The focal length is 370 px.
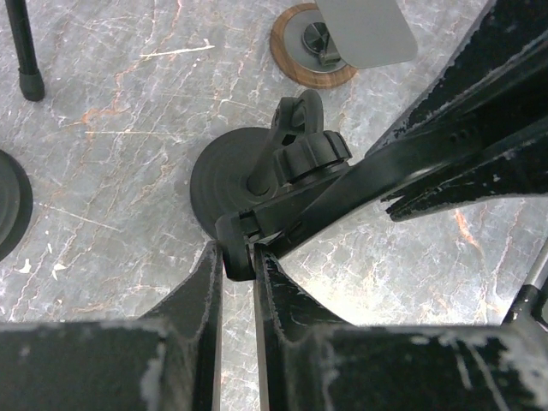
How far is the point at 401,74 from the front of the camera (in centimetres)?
38.5

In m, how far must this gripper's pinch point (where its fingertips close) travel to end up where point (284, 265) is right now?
0.174

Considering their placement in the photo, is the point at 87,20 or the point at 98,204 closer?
the point at 98,204

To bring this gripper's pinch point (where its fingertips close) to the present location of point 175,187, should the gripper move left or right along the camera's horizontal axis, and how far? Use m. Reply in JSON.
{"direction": "left", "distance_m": 0.075}

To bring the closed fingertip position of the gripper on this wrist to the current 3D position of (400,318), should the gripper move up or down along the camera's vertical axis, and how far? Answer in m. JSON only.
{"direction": "down", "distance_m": 0.080}

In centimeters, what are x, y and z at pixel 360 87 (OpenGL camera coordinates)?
(8.5, 11.7, -37.2)

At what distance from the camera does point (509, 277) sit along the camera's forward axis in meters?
0.356

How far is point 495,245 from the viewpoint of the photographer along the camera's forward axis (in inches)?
14.21

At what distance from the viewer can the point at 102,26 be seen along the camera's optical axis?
0.337 meters

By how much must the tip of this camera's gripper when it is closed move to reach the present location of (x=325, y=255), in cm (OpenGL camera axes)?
(5.6, -2.5, -17.9)

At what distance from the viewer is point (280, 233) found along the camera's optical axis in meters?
0.135

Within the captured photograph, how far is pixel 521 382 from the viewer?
34mm

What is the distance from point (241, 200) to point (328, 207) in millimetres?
200

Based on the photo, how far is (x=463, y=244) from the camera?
35.5cm

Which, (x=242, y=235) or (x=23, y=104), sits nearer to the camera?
(x=242, y=235)

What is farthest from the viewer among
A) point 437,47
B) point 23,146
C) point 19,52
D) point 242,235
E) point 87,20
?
point 437,47

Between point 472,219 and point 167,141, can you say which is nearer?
point 167,141

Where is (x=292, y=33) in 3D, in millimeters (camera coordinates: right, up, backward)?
(17, 167, -361)

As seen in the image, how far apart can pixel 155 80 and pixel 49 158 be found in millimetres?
116

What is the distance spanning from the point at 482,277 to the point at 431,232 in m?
0.063

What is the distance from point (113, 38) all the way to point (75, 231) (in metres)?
0.183

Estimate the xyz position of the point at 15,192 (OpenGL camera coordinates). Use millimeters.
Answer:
(-204, 10, -279)

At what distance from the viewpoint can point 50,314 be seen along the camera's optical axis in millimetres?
276

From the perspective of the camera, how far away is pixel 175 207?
12.31 inches

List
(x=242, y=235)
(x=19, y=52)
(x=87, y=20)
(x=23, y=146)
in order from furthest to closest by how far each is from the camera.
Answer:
(x=87, y=20) > (x=23, y=146) > (x=19, y=52) > (x=242, y=235)

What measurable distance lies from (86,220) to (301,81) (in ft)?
0.761

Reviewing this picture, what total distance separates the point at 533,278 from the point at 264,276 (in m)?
0.358
